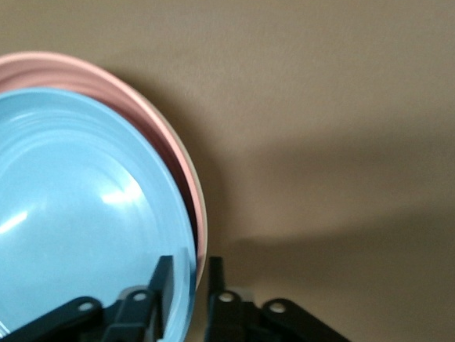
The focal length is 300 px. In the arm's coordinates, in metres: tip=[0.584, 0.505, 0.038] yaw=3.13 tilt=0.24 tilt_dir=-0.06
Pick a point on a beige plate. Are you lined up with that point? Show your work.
Beige plate: at (202, 219)
Going straight down, the gripper lands at: (193, 273)
Offset right in the image: about 0.004 m
Offset up in the image: about 0.029 m
Image right, in the arm's axes = (cos(yaw), sin(yaw)) = (cos(3.13), sin(3.13)) = (-1.000, 0.012)
Image up, in the arm's axes = (-sin(yaw), cos(yaw)) = (-0.012, -1.000)
Move = offset right * image right + offset up * image up = 0.004 * (-1.000, 0.012) + 0.029 * (-0.012, -1.000) = (-0.004, -0.029) m
Target = tip + move = (0.584, 0.505) + (-0.004, -0.029) = (0.580, 0.476) m
Length of the move = sqrt((-0.004)^2 + (-0.029)^2) = 0.029 m
Lined up (within 0.02 m)? 0.029 >= 0.02, so no
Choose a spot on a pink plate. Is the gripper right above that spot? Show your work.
Pink plate: at (77, 70)
Going straight down, the gripper lands at: (193, 273)
Offset right in the image: about -0.070 m
Offset up in the image: about 0.114 m
Image right, in the arm's axes = (cos(yaw), sin(yaw)) = (cos(3.13), sin(3.13)) = (-1.000, 0.012)
Image up, in the arm's axes = (-sin(yaw), cos(yaw)) = (-0.012, -1.000)
Move = offset right * image right + offset up * image up = -0.070 * (-1.000, 0.012) + 0.114 * (-0.012, -1.000) = (0.069, -0.115) m
Target = tip + move = (0.584, 0.505) + (0.069, -0.115) = (0.653, 0.390) m
Length of the move = sqrt(0.069^2 + (-0.115)^2) = 0.134 m
Lined up (within 0.02 m)? 0.134 >= 0.02, so no
